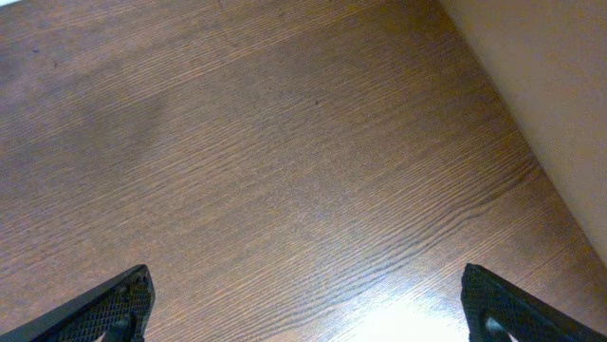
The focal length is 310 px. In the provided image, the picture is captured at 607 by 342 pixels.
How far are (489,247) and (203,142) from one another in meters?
0.322

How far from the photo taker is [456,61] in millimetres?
370

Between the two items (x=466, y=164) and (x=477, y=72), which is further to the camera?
(x=477, y=72)

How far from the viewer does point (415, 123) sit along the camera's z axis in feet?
1.133

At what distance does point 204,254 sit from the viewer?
0.289m

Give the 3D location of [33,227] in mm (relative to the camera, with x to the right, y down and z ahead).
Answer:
(-240, 52, 273)

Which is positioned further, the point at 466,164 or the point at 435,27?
the point at 435,27

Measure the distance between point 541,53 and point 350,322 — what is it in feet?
1.078

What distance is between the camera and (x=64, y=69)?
303mm

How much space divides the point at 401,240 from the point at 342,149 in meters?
0.112

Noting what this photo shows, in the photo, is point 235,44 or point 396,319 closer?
point 396,319

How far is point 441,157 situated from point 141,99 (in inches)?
12.75

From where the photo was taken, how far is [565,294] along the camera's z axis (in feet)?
1.088

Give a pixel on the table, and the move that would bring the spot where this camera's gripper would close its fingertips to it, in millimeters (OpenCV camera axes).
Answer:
(285, 142), offset (-15, -63, 225)

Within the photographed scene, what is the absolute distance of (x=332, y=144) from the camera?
0.327m

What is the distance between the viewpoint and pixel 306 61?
342 mm

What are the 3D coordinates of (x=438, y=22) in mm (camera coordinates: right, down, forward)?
(170, -182, 377)

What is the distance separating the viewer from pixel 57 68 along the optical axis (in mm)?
302
